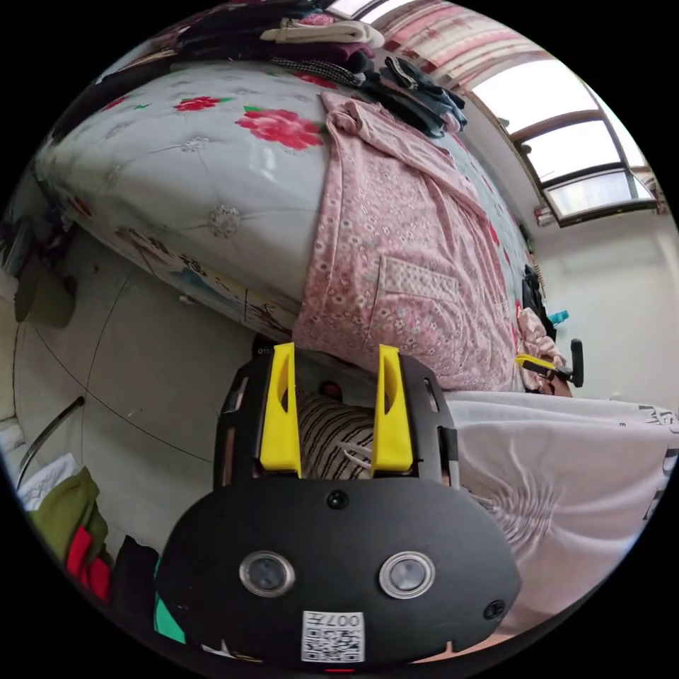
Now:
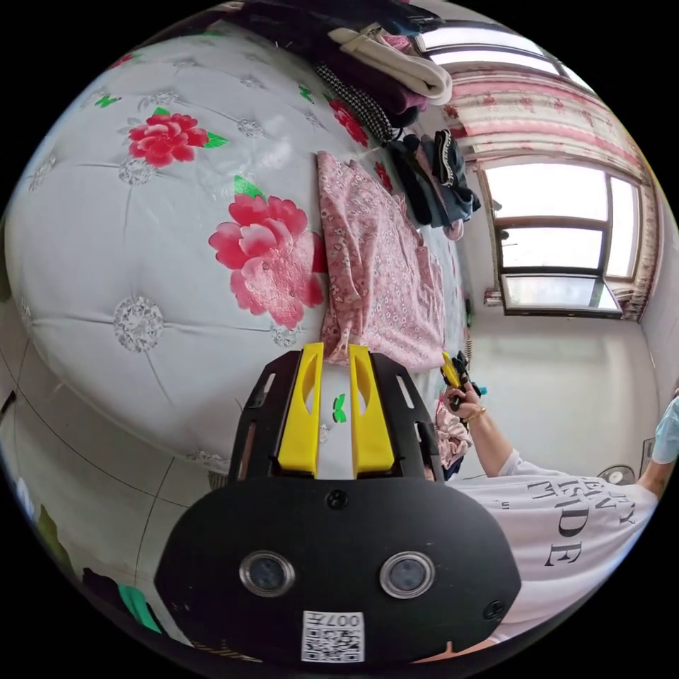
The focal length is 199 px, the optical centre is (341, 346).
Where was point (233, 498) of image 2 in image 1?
on the gripper
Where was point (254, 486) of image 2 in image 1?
on the gripper
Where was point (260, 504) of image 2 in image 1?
on the gripper
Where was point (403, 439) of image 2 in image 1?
on the gripper
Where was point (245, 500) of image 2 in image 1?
on the gripper
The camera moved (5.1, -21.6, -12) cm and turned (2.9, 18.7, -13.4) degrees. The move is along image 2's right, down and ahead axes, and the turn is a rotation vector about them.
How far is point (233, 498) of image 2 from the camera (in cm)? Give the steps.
Match in image 1: it moves with the camera, so can't triangulate
Estimated depth ≈ 4.2 cm
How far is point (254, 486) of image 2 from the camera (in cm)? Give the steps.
Match in image 1: it moves with the camera, so can't triangulate
Estimated depth ≈ 4.7 cm
